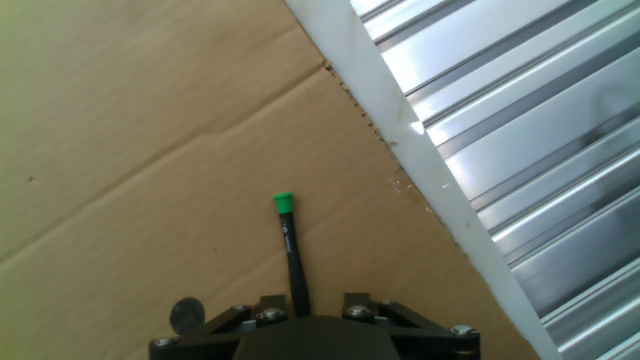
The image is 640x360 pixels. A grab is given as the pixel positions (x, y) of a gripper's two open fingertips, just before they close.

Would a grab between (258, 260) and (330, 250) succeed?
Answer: Yes

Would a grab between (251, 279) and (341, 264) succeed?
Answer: Yes

